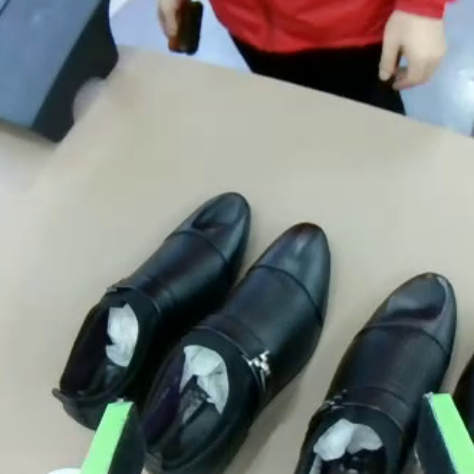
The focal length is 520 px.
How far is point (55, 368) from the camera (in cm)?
52.7
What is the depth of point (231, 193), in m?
0.543
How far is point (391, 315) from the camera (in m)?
0.429
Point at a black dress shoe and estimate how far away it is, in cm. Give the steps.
Location: (246, 351)
Opposite edges: (199, 323), (283, 387)
Size in pixels = √((283 − 199)² + (387 − 323)²) = 106 px
Real size ≈ 9.1 cm
Depth = focal length × real size ÷ size in pixels = 520 × 9.1 ÷ 106 = 44.6 cm
